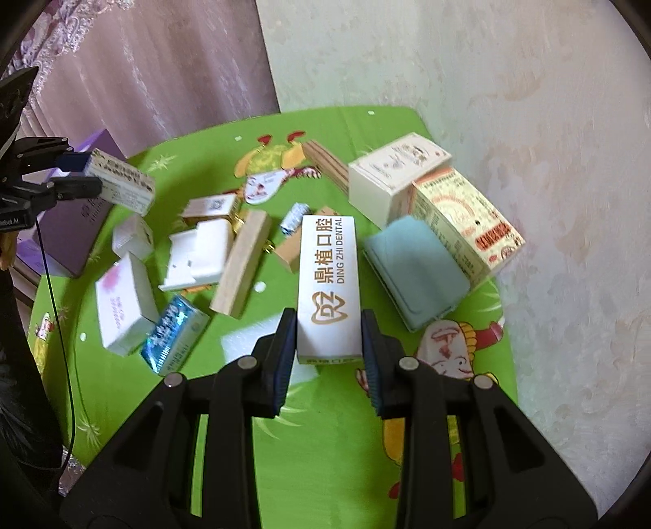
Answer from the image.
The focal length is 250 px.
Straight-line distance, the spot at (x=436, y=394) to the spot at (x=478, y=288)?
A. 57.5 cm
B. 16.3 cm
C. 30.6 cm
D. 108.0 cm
B
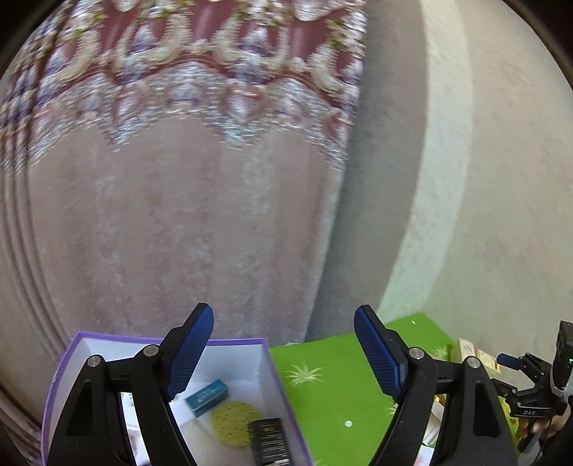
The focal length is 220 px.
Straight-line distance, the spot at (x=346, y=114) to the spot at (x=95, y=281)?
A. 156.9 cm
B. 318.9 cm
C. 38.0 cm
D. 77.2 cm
D
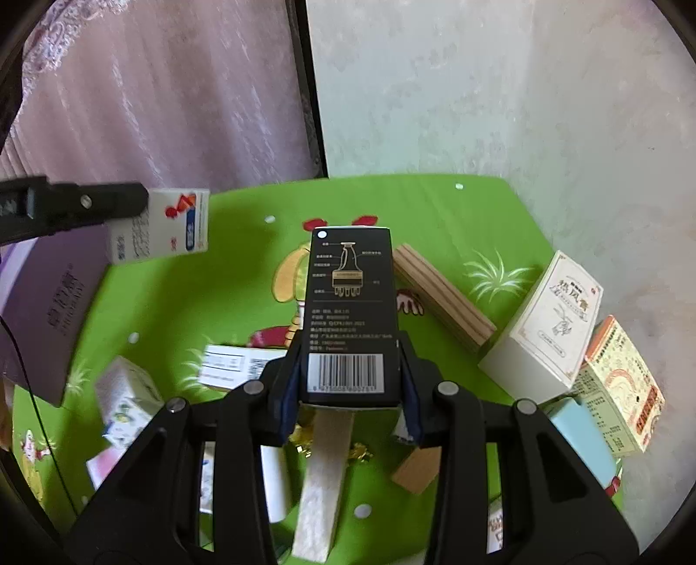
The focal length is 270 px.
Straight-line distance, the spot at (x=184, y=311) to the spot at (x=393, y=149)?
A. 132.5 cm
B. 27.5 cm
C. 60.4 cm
B
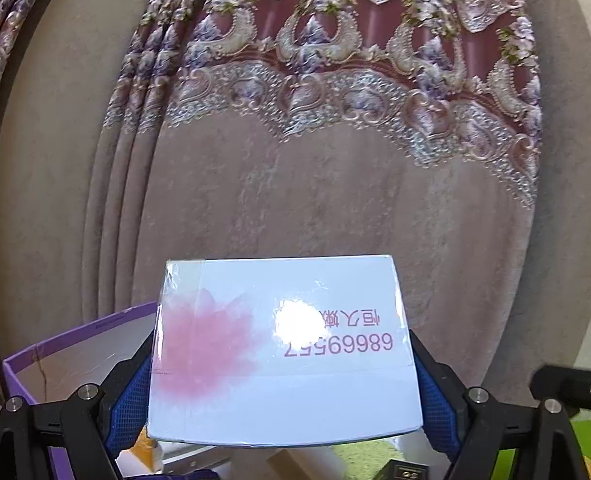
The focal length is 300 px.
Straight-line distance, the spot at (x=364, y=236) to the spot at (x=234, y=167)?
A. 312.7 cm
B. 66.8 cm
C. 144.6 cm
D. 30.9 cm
D
